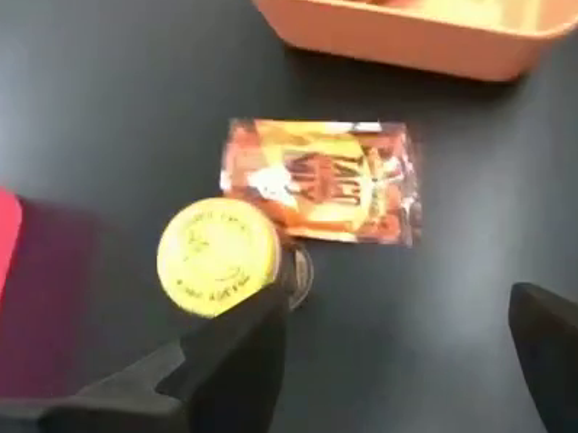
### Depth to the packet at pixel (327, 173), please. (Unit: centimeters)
Approx. 30.0 centimeters

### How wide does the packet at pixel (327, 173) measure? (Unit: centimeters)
Approx. 7.7 centimeters

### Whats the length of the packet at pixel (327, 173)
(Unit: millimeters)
Approx. 129 millimeters

